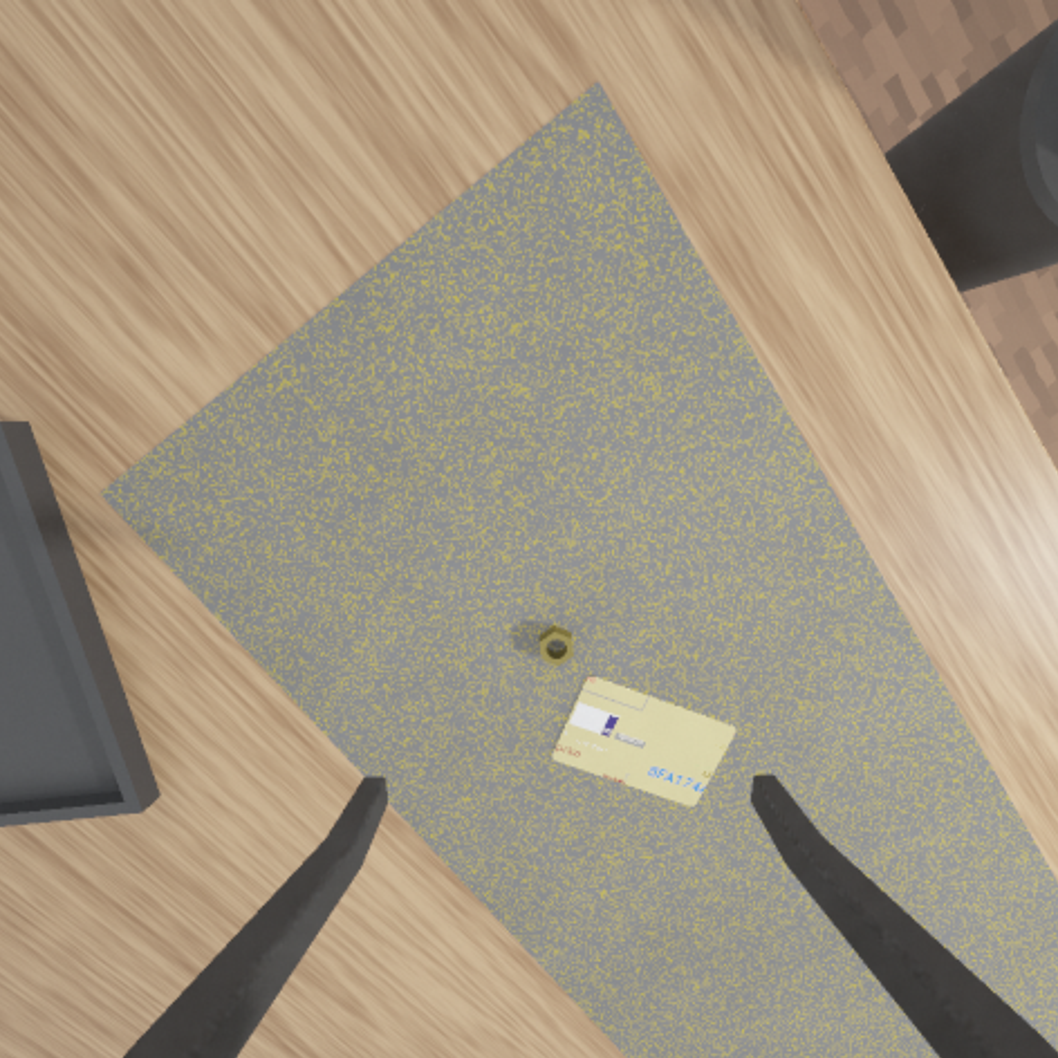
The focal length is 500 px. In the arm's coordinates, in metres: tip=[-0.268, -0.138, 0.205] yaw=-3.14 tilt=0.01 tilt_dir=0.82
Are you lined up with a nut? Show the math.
Nut: at (557, 655)
Spot straight below the gripper: (559, 619)
Offset right in the image ≈ -0.001 m
Offset up in the image ≈ -0.017 m
Image right, in the arm's axes = (cos(yaw), sin(yaw)) = (cos(-3.14), sin(-3.14)) = (-1.000, -0.002)
Image up, in the arm's axes = (-sin(yaw), cos(yaw)) = (0.002, -1.000)
Move = offset right * image right + offset up * image up = -0.001 * (-1.000, -0.002) + (-0.017) * (0.002, -1.000) = (0.001, 0.017) m
New position = tip + move = (-0.268, -0.138) + (0.001, 0.017) = (-0.267, -0.121) m
Length of the move = sqrt(0.001^2 + 0.017^2) = 0.017 m
Lined up (within 0.02 m)? 0.017 < 0.02, so yes
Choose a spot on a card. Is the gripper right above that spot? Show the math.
Card: at (642, 740)
Spot straight below the gripper: (559, 619)
Offset right in the image ≈ 0.046 m
Offset up in the image ≈ -0.069 m
Image right, in the arm's axes = (cos(yaw), sin(yaw)) = (cos(-3.14), sin(-3.14)) = (-1.000, -0.002)
Image up, in the arm's axes = (-sin(yaw), cos(yaw)) = (0.002, -1.000)
Move = offset right * image right + offset up * image up = 0.046 * (-1.000, -0.002) + (-0.069) * (0.002, -1.000) = (-0.046, 0.069) m
New position = tip + move = (-0.268, -0.138) + (-0.046, 0.069) = (-0.314, -0.069) m
Length of the move = sqrt((-0.046)^2 + 0.069^2) = 0.083 m
Lined up (within 0.02 m)? 0.083 >= 0.02, so no
